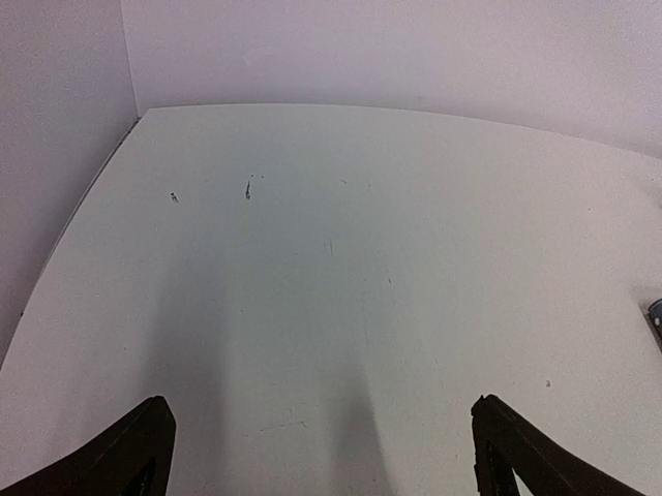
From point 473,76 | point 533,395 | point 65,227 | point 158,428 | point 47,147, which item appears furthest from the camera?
point 473,76

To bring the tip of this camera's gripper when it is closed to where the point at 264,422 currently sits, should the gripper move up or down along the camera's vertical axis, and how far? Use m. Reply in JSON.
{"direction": "down", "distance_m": 0.036}

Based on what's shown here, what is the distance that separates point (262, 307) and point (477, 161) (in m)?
0.281

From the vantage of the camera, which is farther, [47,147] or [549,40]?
[549,40]

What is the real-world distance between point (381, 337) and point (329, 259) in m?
0.066

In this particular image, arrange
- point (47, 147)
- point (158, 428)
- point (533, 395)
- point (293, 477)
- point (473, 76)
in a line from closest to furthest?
point (158, 428) → point (293, 477) → point (533, 395) → point (47, 147) → point (473, 76)

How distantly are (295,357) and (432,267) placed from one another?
0.115 m

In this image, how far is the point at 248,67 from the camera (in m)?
0.402

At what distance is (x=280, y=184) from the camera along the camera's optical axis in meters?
0.296

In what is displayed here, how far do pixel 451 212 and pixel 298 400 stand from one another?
199 mm

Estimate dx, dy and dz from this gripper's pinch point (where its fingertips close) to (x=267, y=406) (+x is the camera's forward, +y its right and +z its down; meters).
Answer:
(0.070, -0.027, 0.030)

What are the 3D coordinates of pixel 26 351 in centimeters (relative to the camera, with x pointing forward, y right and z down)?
(16.3, -18.9, 7.0)

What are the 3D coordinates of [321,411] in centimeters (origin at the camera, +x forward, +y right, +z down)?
(16.3, 0.0, 8.5)

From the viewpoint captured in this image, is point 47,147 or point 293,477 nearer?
point 293,477

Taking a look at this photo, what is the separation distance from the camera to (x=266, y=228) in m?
0.255

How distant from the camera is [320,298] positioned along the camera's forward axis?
215mm

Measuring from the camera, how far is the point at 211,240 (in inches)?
9.62

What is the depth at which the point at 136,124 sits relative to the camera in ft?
1.357

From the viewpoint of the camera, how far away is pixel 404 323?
0.204m

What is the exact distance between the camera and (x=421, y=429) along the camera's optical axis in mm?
157

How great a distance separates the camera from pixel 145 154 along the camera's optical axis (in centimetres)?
32.7

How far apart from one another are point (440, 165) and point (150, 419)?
0.329m

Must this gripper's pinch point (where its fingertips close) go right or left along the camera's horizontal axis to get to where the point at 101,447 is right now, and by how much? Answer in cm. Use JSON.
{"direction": "left", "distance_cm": 5.1}

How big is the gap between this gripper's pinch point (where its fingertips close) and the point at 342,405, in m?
0.080

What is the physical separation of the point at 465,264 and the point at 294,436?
0.167m

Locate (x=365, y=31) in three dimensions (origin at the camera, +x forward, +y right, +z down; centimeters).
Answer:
(38.0, 5.4, -25.9)

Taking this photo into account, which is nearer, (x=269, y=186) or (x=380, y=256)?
(x=380, y=256)
